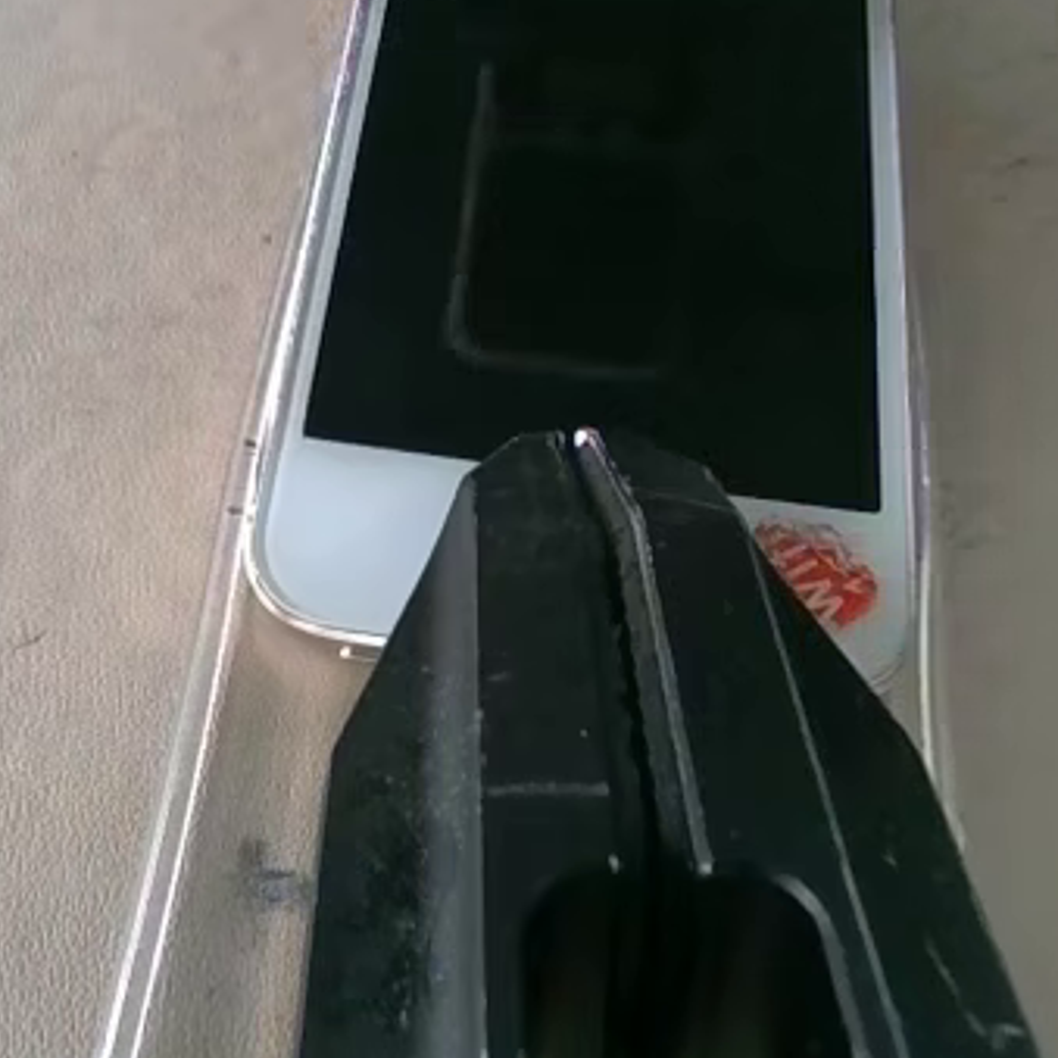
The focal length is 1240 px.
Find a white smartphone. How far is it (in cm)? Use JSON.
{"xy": [619, 120], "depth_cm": 12.1}
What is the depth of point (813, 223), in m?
0.115
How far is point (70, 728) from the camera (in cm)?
10.2
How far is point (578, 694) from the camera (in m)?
0.061
